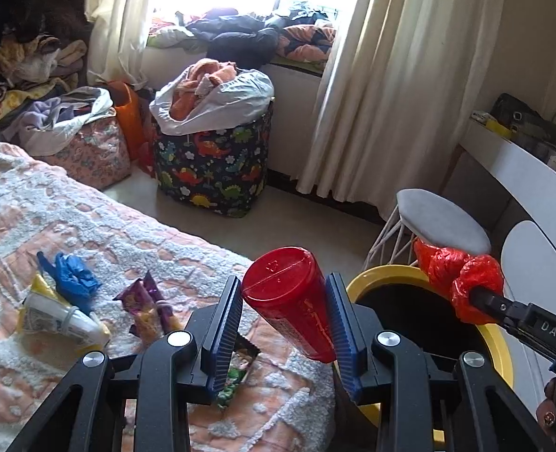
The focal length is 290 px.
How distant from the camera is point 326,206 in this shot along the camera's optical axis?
1525mm

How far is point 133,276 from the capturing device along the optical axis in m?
0.300

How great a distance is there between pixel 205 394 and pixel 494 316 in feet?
0.729

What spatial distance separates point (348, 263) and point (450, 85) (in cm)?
89.2

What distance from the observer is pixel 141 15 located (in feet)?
3.665

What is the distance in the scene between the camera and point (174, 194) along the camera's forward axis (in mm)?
1239

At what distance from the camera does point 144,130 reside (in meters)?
1.454

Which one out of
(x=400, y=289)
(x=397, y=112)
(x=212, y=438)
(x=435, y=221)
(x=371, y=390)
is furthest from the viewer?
(x=397, y=112)

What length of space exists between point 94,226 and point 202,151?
79.0cm

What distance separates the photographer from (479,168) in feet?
3.735

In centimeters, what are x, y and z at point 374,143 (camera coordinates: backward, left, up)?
(-120.9, -42.9, 36.5)

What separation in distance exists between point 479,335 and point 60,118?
1.467 metres

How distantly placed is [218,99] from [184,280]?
0.833 metres

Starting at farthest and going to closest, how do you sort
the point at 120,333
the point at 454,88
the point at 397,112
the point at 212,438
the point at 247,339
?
the point at 397,112 → the point at 454,88 → the point at 247,339 → the point at 120,333 → the point at 212,438

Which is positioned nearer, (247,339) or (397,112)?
(247,339)

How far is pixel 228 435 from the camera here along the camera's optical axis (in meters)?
0.189

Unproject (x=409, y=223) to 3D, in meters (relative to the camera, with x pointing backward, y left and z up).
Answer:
(-0.746, -0.363, 0.005)

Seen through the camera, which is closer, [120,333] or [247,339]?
[120,333]

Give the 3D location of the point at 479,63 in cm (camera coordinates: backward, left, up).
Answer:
(-87.2, -86.3, 68.9)

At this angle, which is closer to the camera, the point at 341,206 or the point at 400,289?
the point at 400,289

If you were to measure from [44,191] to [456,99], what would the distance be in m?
1.397

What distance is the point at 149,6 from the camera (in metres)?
1.106

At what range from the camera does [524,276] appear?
524 mm
